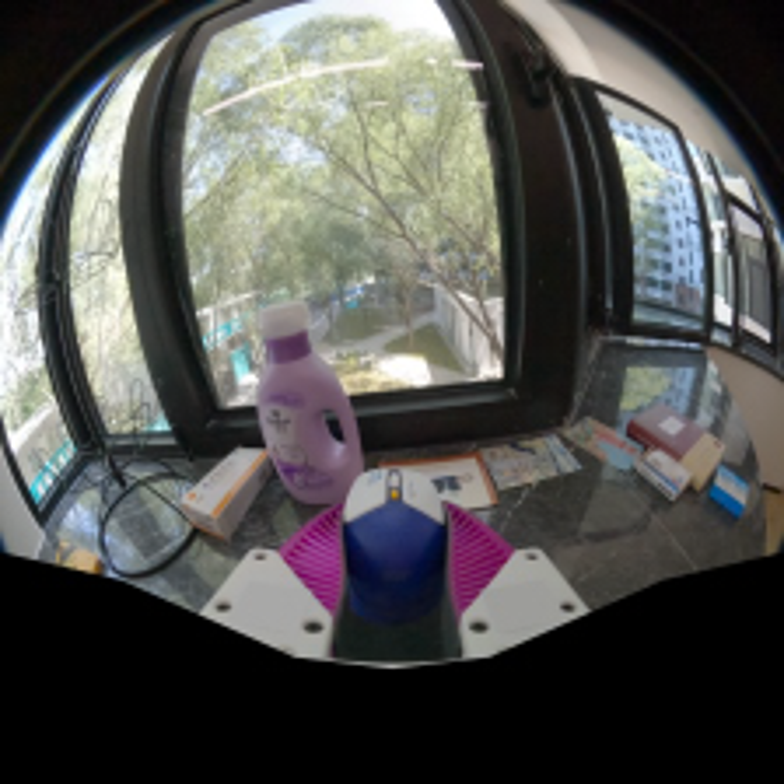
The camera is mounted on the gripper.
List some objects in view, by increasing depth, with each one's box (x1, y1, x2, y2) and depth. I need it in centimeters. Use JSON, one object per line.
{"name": "purple detergent bottle", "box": [259, 301, 364, 504], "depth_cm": 33.4}
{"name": "small white box", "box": [182, 448, 273, 539], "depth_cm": 35.6}
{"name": "framed paper card", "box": [382, 452, 497, 508], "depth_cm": 41.9}

